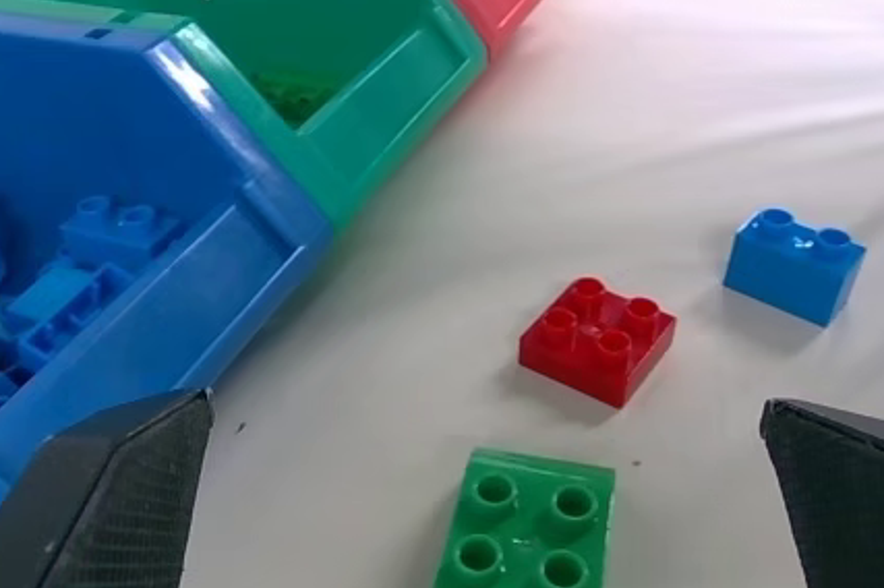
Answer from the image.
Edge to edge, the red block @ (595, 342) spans 0.03 m.
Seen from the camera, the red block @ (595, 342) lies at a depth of 0.21 m.
